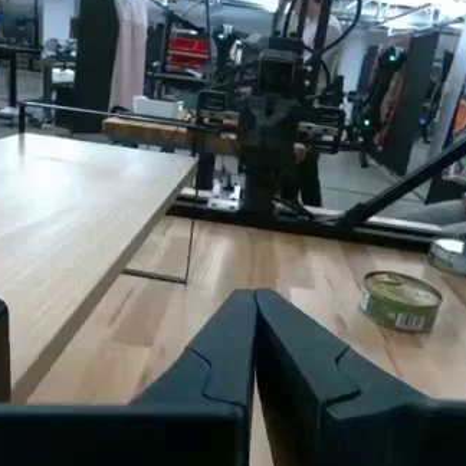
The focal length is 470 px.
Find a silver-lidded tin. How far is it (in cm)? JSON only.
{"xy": [459, 256], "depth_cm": 67.3}
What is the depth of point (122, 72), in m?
4.211
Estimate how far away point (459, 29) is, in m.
4.627
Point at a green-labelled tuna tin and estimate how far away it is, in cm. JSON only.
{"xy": [401, 301], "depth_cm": 49.4}
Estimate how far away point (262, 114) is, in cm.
53.9
